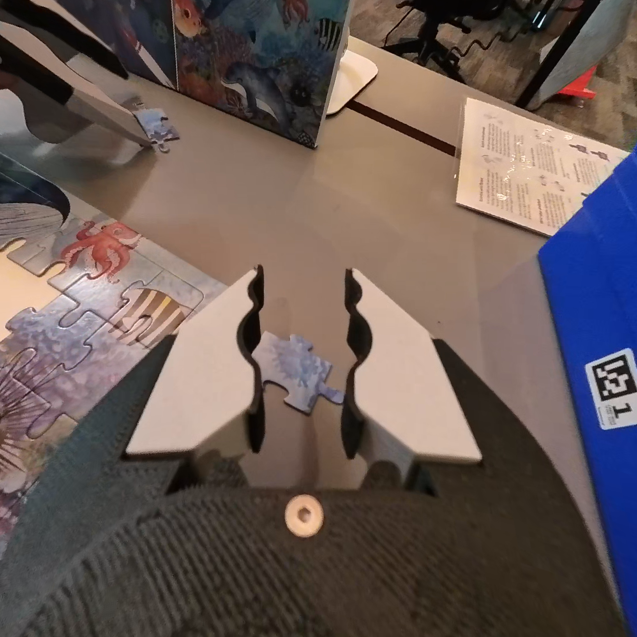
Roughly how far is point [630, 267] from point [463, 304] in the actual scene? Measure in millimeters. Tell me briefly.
My estimate is 92 mm.
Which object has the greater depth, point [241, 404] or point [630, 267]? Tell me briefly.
I'd go with point [630, 267].
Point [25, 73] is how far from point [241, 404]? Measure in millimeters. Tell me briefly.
Just about 248 mm.
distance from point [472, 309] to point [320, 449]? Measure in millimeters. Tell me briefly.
I'd say 151 mm.
